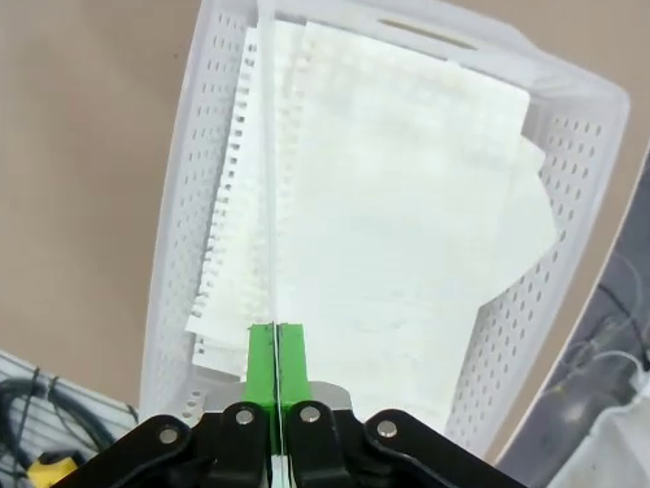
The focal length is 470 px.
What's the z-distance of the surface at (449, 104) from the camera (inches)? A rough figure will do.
10 in
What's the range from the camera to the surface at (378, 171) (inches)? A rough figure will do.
11 in
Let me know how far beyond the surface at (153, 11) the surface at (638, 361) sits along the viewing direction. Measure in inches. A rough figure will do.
39 in
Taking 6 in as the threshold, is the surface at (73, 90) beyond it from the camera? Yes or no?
yes
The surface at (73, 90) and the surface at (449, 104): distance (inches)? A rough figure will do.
10 in
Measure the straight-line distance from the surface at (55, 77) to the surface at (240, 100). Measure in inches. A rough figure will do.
6 in
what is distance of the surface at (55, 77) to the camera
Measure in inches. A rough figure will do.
11 in
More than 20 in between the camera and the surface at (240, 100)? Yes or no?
no
